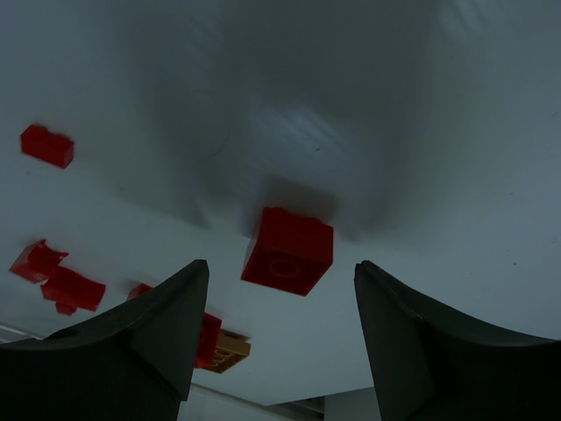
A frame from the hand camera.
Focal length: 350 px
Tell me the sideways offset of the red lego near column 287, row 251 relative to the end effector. Right: 3 millimetres.
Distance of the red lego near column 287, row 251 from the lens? Approximately 134 millimetres.
